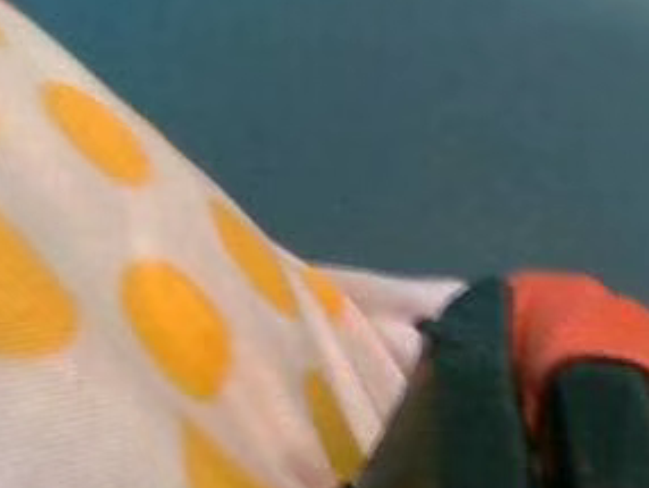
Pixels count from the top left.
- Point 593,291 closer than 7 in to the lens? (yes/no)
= yes
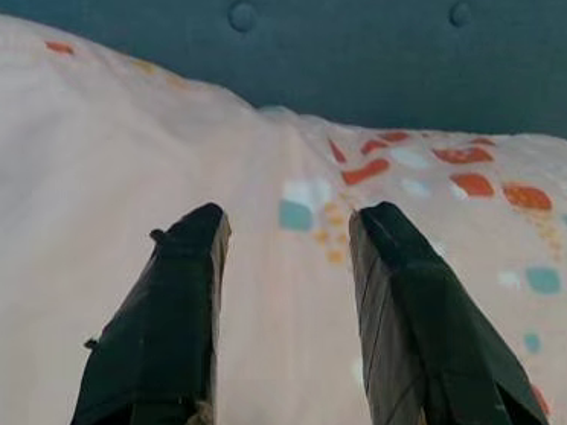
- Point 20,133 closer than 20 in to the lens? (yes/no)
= yes
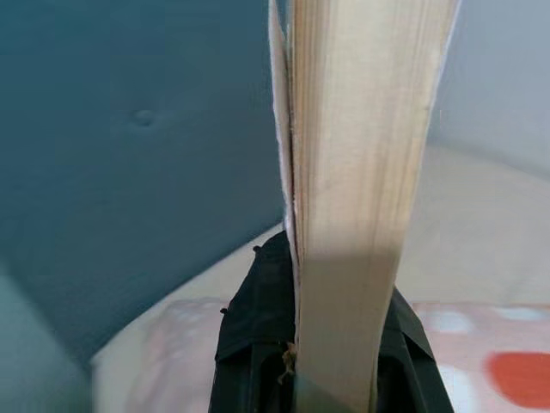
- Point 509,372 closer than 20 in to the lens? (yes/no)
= yes
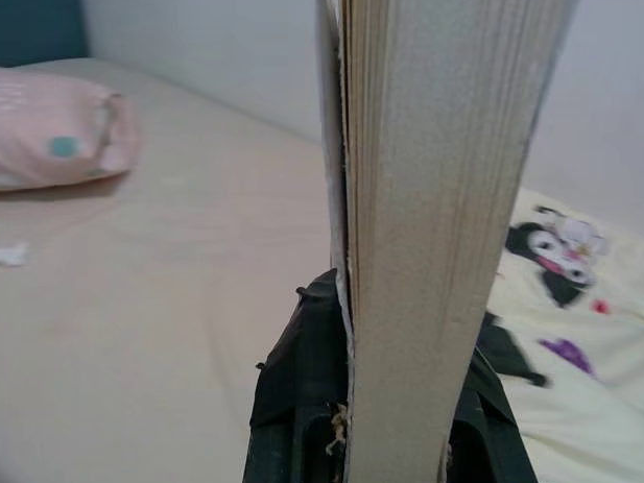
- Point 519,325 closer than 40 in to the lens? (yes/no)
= yes
